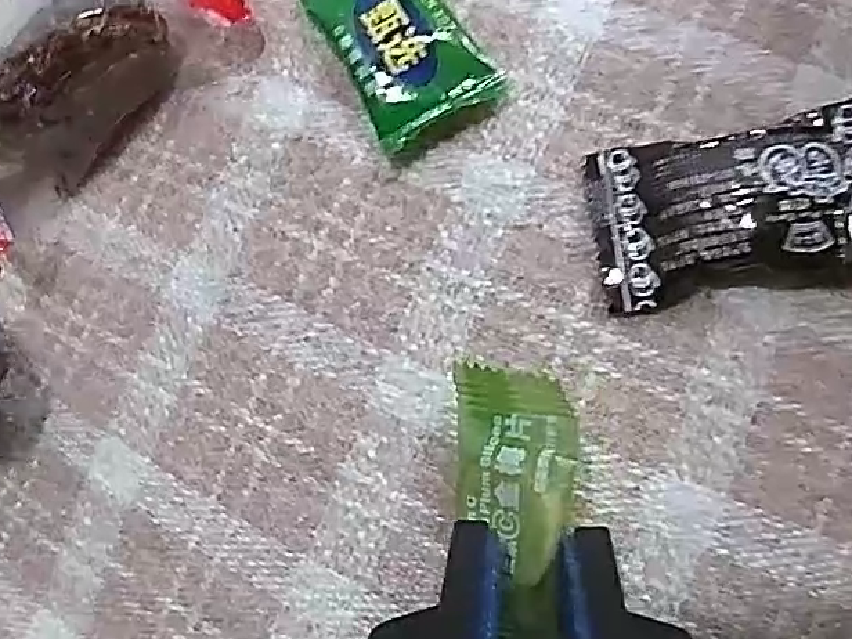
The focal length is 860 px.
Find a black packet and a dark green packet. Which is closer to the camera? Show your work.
Black packet: at (801, 194), depth: about 12.5 cm
Dark green packet: at (417, 69), depth: about 14.7 cm
Comparison: 12.5 < 14.7
Answer: black packet
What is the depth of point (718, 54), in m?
0.142
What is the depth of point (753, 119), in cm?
13.9
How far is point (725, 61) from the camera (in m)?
0.142
